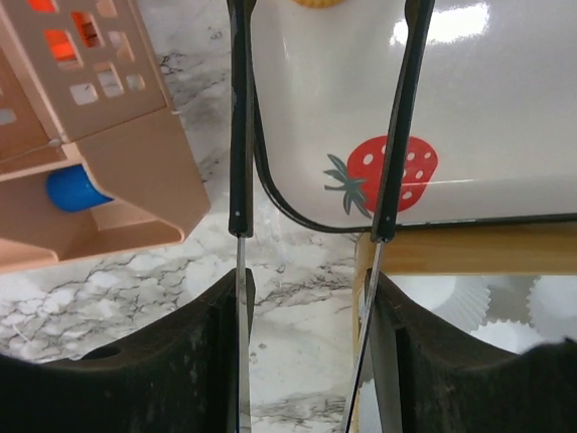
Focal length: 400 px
With col = int(2 * x / width), which index would the peach plastic organiser @ column 95, row 111 get, column 0 or column 1?
column 0

To find the peach plastic organiser @ column 95, row 111 in a copy of this photo flipped top-to-bottom, should you look on the right or left?
left

